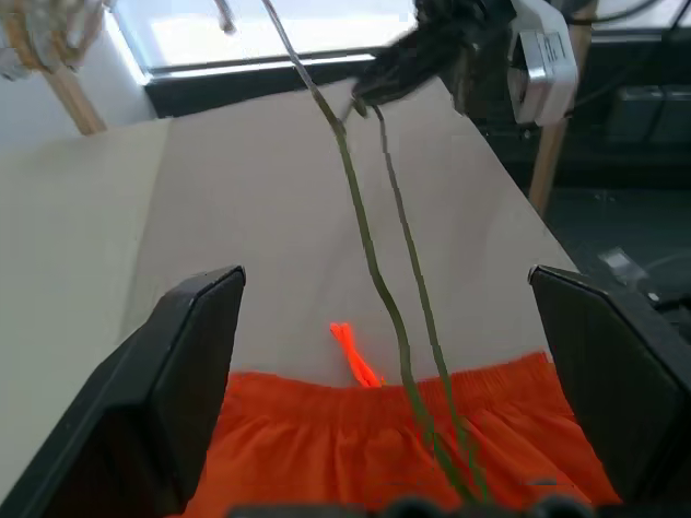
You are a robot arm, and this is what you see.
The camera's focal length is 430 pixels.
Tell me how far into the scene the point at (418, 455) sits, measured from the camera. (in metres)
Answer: 0.251
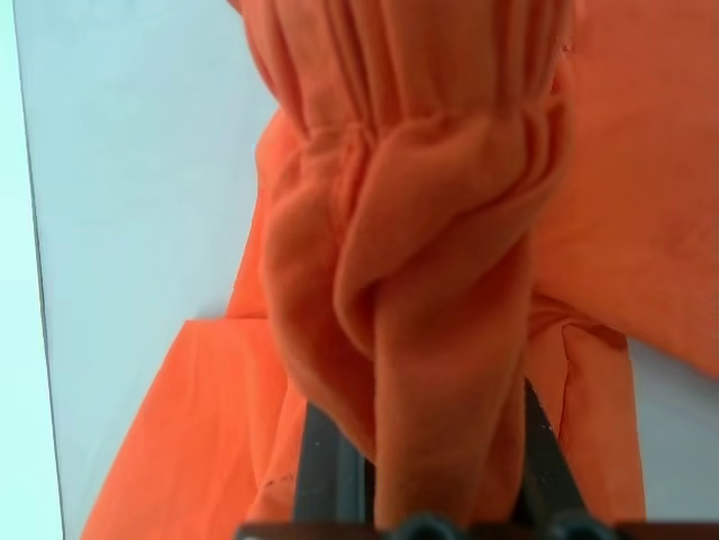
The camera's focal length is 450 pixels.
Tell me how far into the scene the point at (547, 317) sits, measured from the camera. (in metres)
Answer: 0.126
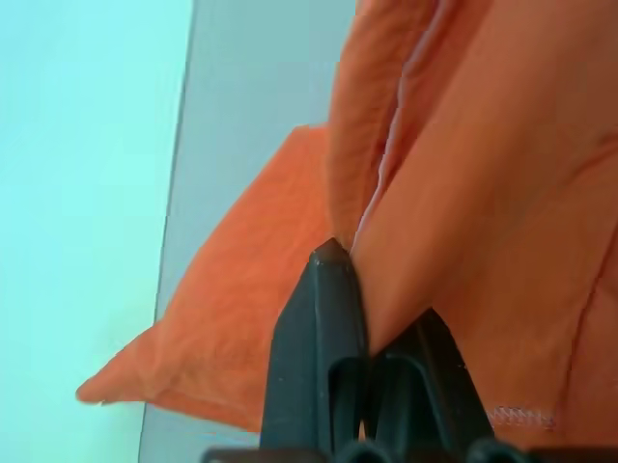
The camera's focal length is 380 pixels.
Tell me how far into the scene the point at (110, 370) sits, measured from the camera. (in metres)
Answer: 0.154
